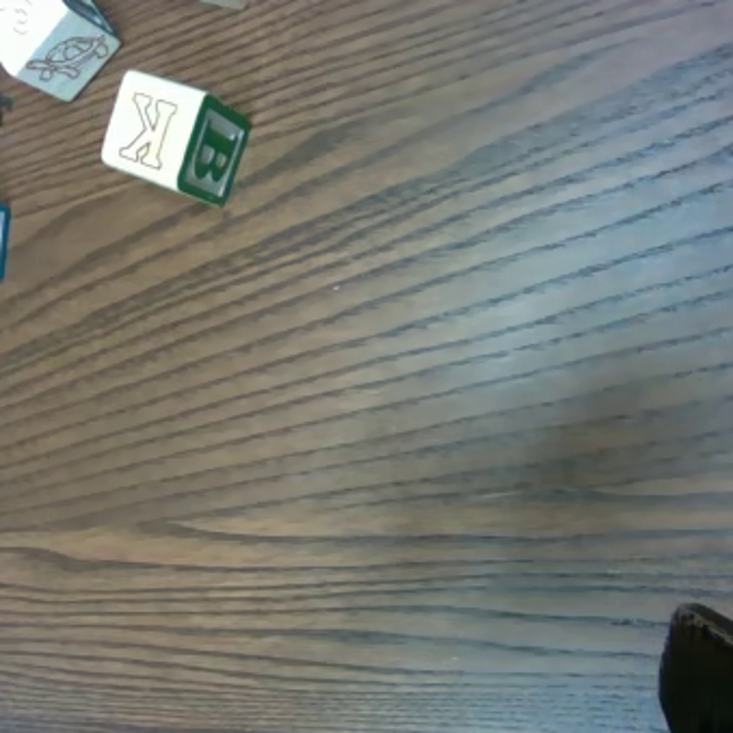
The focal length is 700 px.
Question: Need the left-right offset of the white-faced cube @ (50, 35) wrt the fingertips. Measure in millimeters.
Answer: left: 89 mm

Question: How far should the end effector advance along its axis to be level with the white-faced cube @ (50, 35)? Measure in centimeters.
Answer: about 18.1 cm

